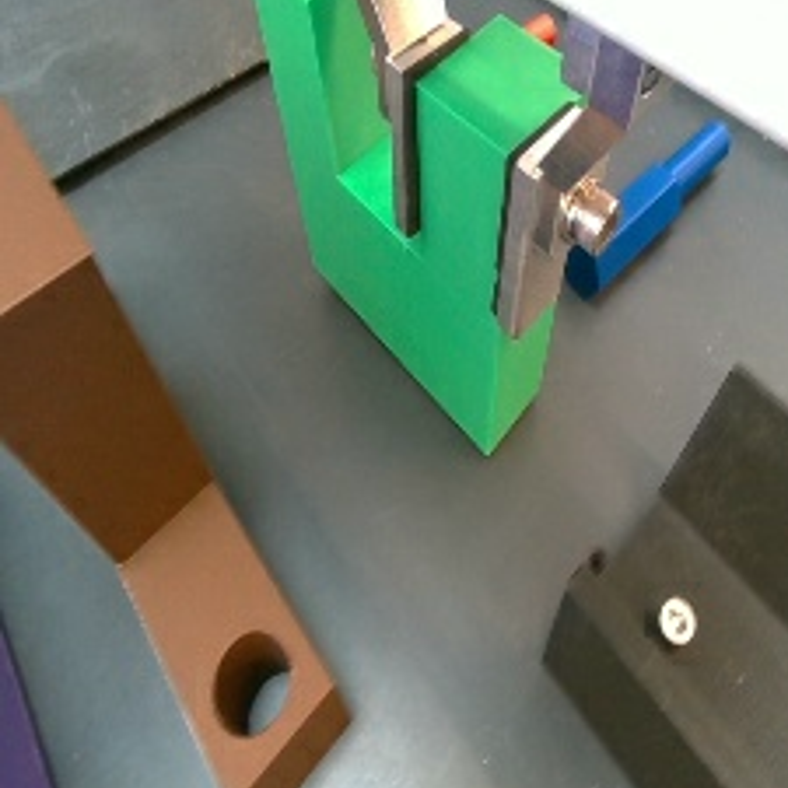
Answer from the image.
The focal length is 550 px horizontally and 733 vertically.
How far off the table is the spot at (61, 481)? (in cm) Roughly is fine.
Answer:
approx. 6 centimeters
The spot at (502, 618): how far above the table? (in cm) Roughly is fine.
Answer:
approx. 0 centimeters
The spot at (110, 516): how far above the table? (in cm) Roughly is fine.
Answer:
approx. 5 centimeters
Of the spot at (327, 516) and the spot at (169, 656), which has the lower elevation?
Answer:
the spot at (327, 516)
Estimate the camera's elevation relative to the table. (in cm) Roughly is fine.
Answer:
approx. 17 centimeters
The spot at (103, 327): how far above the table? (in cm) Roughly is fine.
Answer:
approx. 9 centimeters
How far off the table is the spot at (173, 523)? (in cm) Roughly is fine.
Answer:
approx. 3 centimeters
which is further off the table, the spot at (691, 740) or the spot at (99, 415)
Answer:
the spot at (99, 415)
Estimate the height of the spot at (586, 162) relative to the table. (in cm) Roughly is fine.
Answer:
approx. 10 centimeters
